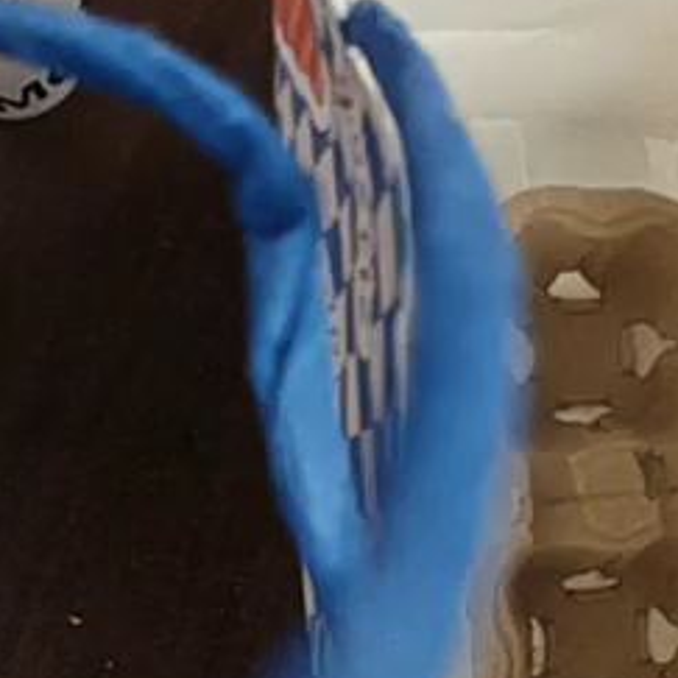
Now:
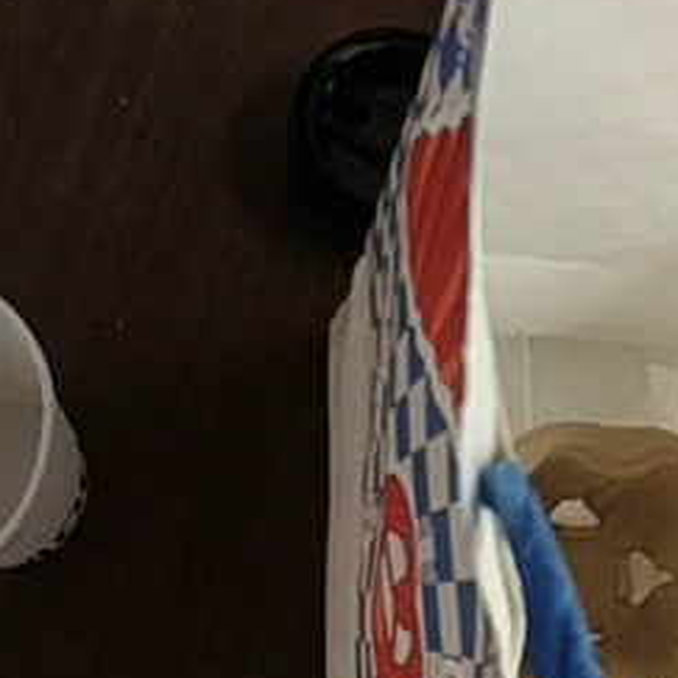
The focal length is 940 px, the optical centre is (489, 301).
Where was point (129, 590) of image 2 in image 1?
[115, 147]
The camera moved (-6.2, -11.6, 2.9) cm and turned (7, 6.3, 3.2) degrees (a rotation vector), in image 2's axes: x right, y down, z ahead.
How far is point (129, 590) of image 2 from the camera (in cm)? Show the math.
Same point in image 1: (115, 147)
Lens distortion: too large to triangulate
Depth by eye: about 31.8 cm
